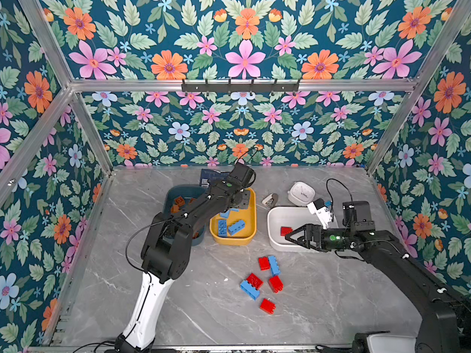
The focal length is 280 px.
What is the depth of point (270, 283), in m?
0.875
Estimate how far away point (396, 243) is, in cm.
59.6
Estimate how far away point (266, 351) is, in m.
0.783
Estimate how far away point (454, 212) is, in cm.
82.6
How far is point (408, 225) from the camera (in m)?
1.033
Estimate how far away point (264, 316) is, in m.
0.834
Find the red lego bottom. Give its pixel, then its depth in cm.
(266, 305), 85.3 cm
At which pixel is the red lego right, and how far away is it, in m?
(274, 282), 0.881 m
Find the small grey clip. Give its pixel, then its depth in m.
(270, 200), 1.087 m
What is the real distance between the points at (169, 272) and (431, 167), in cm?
90.3
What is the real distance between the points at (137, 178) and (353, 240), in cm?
89.0
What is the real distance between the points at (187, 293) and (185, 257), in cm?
34.0
